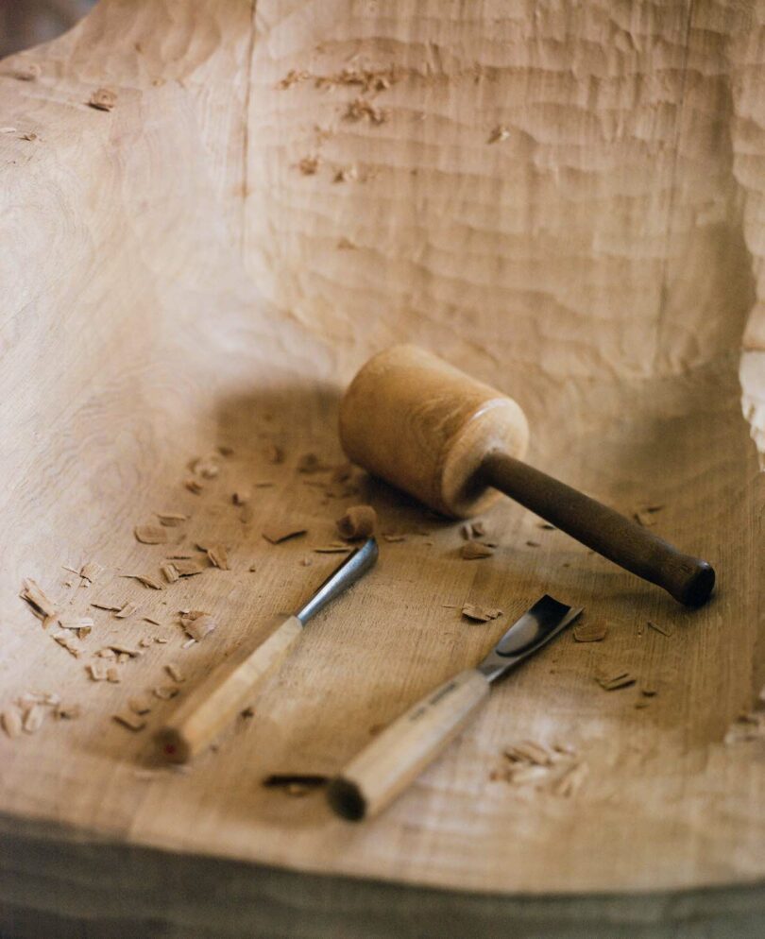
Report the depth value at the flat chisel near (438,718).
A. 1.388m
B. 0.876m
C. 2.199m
B
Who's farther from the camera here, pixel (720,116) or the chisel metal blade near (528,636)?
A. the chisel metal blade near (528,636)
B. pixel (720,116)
B
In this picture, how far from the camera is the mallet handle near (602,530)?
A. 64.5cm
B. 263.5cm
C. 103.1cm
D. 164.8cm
C
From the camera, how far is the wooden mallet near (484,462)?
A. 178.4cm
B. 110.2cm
B
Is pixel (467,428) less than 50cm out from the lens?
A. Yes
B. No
B
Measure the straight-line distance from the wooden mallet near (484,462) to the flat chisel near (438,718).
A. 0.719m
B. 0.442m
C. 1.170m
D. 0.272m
D
